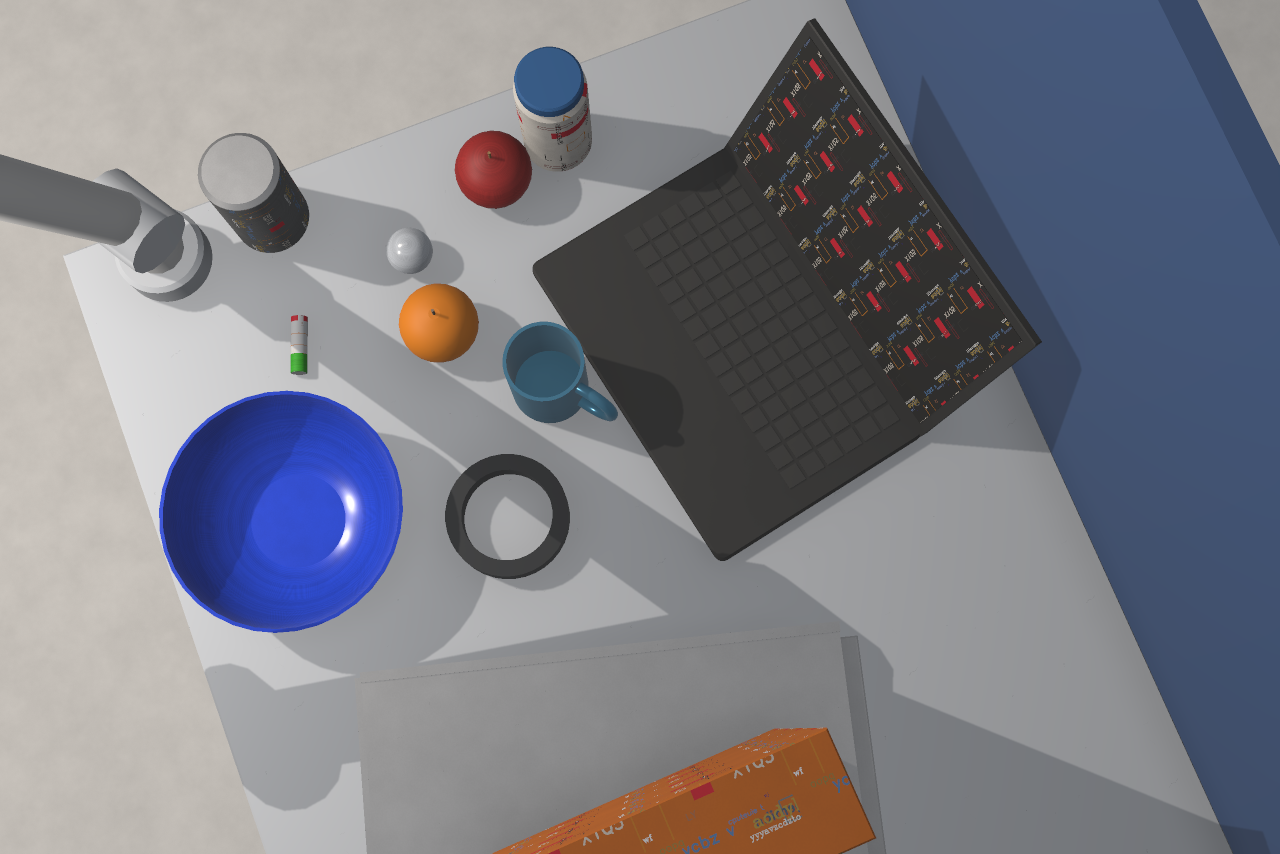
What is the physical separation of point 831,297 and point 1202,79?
20.43 inches

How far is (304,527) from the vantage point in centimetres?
132.3

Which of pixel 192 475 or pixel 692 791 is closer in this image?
pixel 692 791

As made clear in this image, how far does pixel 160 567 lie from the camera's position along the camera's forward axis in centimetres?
219.5

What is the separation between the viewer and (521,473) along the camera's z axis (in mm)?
1320

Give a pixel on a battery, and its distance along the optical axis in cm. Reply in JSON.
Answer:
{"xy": [299, 345], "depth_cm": 134.3}

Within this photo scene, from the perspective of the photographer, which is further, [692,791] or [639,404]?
[639,404]

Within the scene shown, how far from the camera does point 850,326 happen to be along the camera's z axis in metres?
1.342

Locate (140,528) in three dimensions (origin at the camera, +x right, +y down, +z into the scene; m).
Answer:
(-0.703, 0.143, 2.206)

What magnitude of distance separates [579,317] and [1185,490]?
52.3 cm

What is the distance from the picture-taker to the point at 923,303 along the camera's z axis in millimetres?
1247

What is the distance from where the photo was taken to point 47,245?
2286 millimetres

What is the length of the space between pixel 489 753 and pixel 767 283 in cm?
55.1

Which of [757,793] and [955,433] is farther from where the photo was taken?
[955,433]

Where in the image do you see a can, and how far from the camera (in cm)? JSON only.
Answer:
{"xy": [253, 192], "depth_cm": 125.6}

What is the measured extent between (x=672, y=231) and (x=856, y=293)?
0.171m

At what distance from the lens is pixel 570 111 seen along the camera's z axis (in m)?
1.269

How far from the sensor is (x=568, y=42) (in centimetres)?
234.3

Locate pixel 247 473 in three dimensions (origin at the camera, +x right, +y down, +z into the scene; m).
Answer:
(-0.332, 0.039, 1.325)
